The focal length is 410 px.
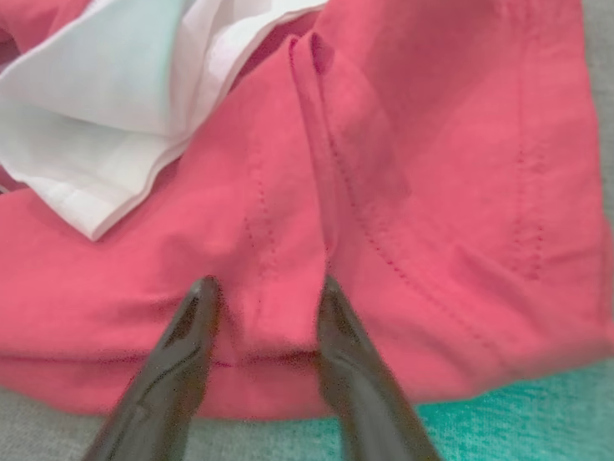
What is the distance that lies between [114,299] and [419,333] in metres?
0.078

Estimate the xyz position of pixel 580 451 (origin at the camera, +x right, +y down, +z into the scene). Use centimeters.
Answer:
(5.5, 4.4, 8.5)

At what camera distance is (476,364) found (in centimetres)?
9.4

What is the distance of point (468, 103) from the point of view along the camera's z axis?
14.0 cm

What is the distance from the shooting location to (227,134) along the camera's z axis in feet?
0.394

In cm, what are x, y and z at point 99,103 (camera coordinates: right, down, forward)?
(-6.1, -3.7, 11.6)

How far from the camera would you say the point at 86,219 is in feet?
0.383

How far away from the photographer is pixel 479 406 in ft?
0.306

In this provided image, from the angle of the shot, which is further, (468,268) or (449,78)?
(449,78)

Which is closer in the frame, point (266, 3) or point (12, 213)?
point (12, 213)

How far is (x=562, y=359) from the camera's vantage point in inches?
3.63

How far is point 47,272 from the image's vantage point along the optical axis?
0.114 metres

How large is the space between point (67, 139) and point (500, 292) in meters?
0.131

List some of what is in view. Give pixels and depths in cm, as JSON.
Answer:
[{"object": "garment", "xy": [56, 281], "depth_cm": 11.2}]

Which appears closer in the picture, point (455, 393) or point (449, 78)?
point (455, 393)

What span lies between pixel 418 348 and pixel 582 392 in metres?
0.034

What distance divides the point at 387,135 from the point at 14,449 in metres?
0.129

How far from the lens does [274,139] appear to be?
0.371 feet
